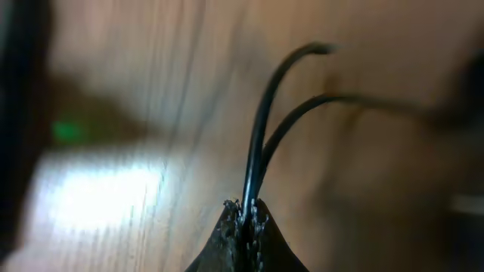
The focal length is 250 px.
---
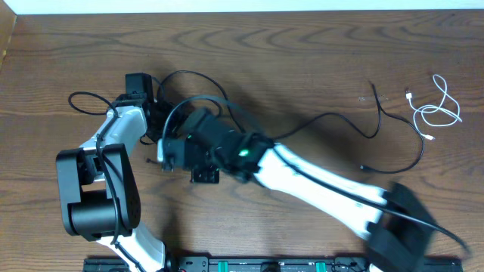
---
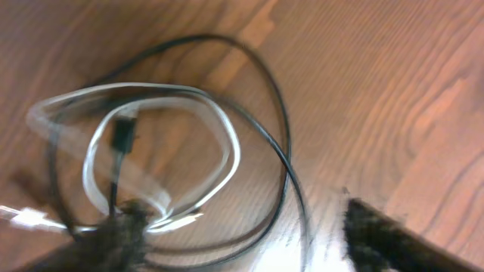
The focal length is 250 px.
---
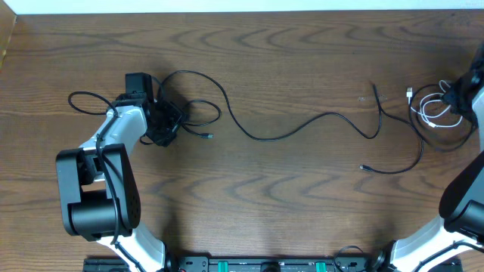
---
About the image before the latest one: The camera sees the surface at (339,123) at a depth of 21.9 cm.
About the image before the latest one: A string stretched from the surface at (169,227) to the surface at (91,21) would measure 17.1 cm.
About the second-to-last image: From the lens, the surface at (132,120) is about 19.0 cm away.
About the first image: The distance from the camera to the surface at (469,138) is 16.9 cm.
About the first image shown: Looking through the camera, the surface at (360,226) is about 16.4 cm away.
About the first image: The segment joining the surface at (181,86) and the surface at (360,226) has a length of 16.1 cm.
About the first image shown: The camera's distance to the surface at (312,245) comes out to 16.3 cm.
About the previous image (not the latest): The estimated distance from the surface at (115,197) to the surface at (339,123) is 19.6 cm.
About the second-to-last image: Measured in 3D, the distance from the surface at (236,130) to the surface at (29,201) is 16.2 cm.
